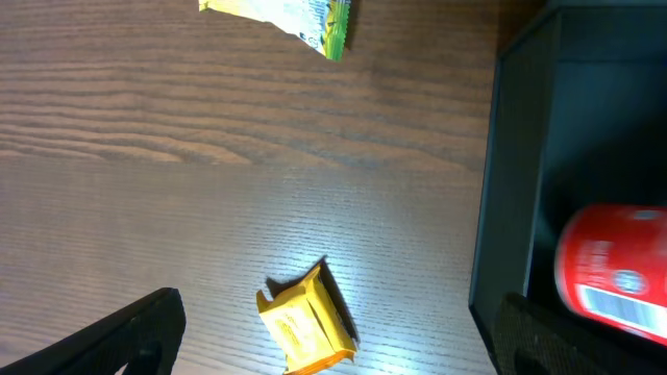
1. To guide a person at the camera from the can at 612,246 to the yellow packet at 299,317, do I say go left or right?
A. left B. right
A.
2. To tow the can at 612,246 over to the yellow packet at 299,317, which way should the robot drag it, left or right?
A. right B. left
B.
